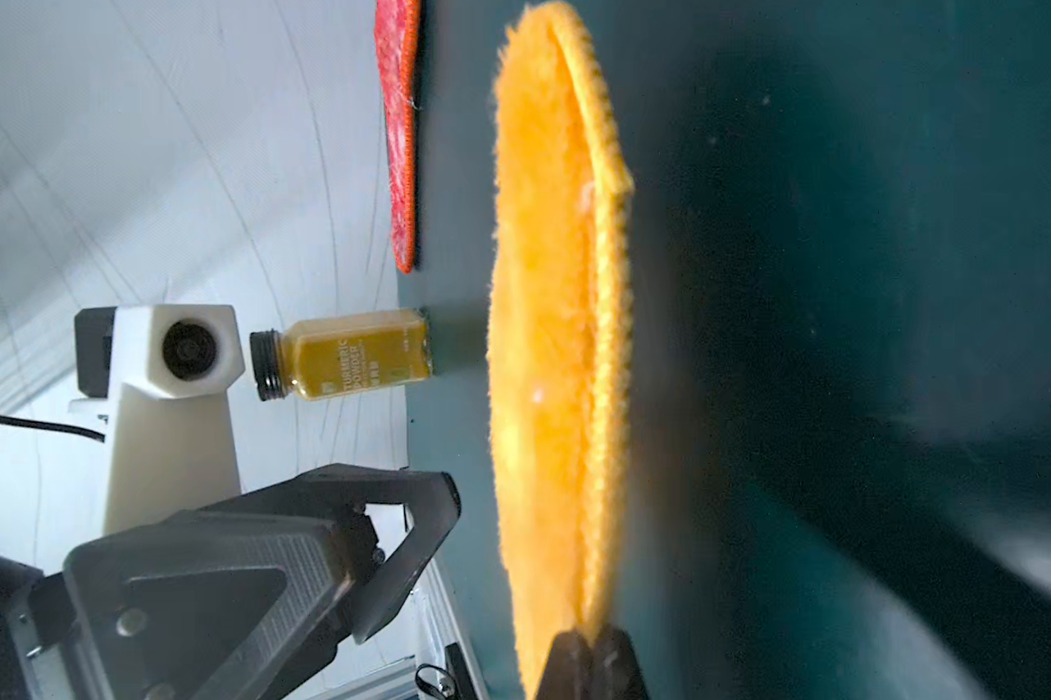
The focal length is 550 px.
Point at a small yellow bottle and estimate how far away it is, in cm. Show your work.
Pixel: (341, 354)
Endpoints: (336, 318), (345, 392)
Span in pixels = sqrt((345 - 336)^2 + (392 - 318)^2) = 75 px
Physical span: about 4.5 cm
Distance from the camera = focal length * physical span / span in pixels = 550 * 4.5 / 75 = 33.0 cm
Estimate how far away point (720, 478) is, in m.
0.12
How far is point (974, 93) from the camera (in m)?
0.07
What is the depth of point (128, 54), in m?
0.39
